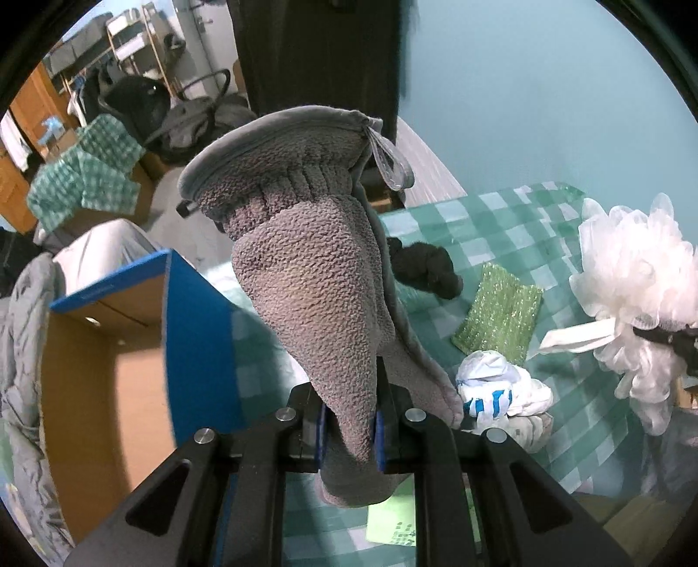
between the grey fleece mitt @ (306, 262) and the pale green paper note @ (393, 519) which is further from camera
the pale green paper note
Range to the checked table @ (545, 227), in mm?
approx. 290 mm
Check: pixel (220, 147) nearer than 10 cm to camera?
yes
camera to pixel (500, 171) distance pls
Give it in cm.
approx. 51.3 cm
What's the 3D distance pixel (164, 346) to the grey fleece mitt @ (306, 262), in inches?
approx. 4.8 in
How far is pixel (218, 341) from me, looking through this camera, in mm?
approx. 218 mm
